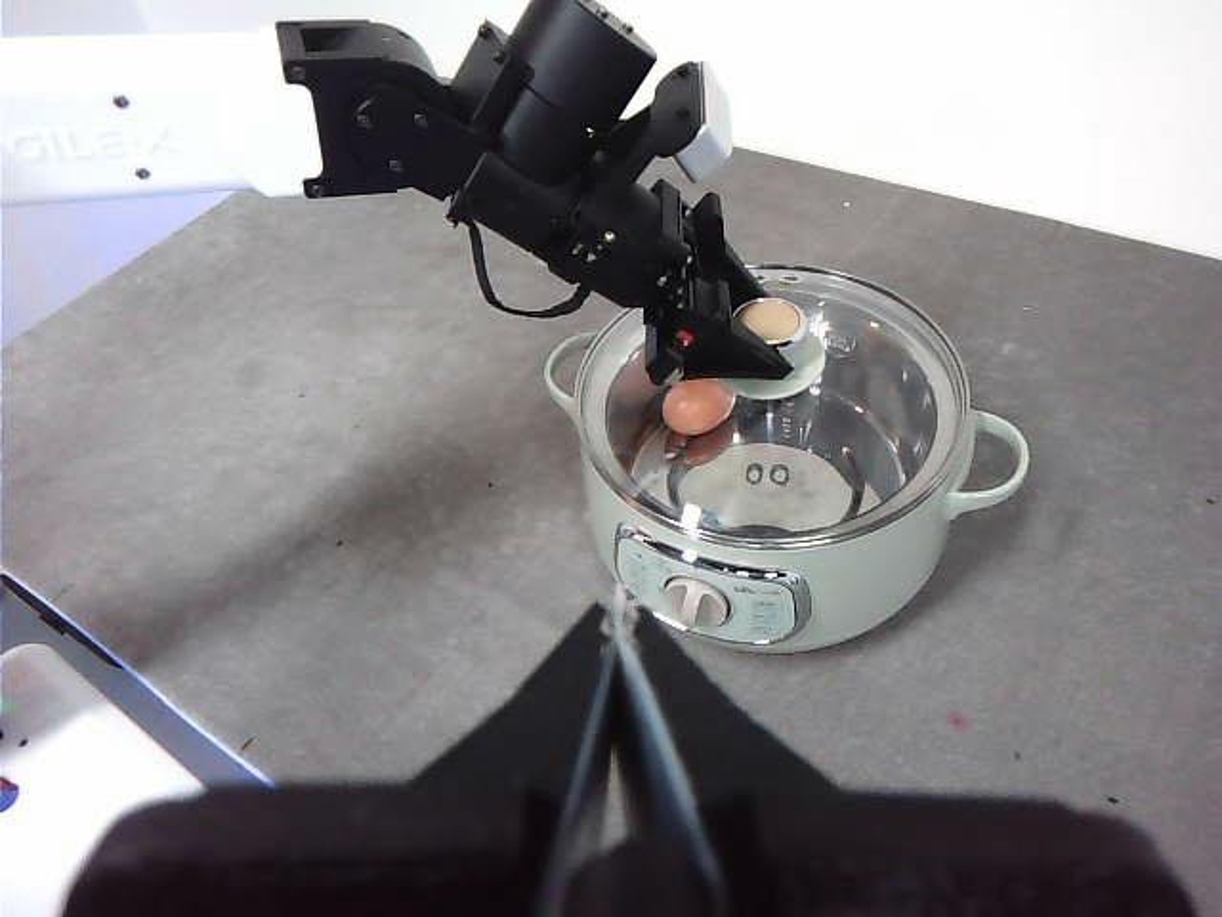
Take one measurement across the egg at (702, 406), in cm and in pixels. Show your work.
Real size: about 4.9 cm
Opposite edges: (663, 406), (732, 406)
Apparent size = 732 - 663 = 69 px
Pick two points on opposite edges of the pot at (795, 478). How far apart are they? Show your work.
Real size: about 24.2 cm
Opposite edges: (593, 528), (968, 393)
Apparent size = sqrt((968 - 593)^2 + (528 - 393)^2) = 399 px
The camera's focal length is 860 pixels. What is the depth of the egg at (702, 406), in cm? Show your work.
Distance from the camera = focal length * real size / apparent size = 860 * 4.9 / 69 = 61.1 cm
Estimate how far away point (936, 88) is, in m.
0.796
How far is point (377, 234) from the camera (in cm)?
91.8
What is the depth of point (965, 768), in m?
0.502
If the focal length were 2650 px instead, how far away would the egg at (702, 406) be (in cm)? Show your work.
Distance from the camera = focal length * real size / apparent size = 2650 * 4.9 / 69 = 188.2 cm
